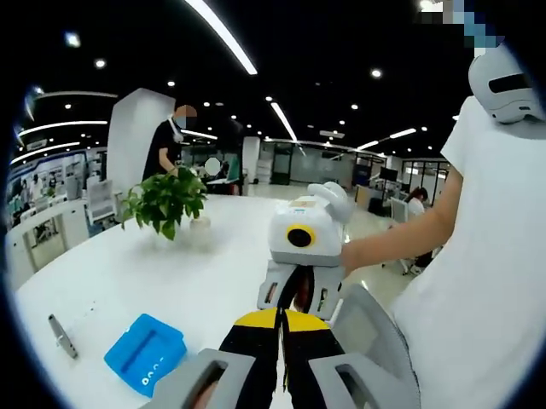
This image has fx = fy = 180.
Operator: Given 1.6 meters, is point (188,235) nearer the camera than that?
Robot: Yes
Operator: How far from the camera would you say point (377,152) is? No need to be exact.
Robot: 519 centimeters
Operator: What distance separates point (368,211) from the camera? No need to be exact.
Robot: 483 centimeters
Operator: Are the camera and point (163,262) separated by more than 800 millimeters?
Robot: No
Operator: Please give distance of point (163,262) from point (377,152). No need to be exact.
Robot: 643 centimeters
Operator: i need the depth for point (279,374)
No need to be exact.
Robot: 25 centimeters
